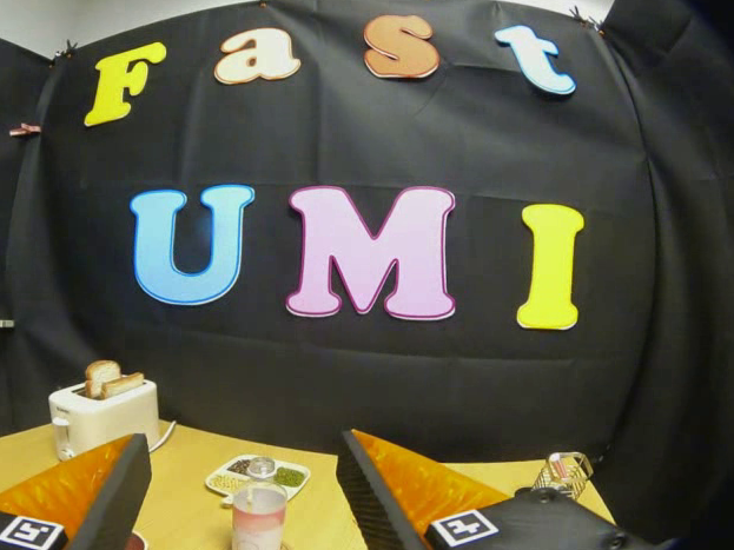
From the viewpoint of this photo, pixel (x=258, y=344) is 77.7 cm away.
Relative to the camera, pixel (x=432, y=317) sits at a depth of 76.3 cm.
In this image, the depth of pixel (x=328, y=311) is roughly 77.4 cm.
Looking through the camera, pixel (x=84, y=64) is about 89.6 cm away.
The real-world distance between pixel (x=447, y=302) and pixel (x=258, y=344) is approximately 40.2 cm.
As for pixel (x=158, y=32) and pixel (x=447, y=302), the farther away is pixel (x=158, y=32).
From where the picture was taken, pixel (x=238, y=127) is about 82.6 cm away.
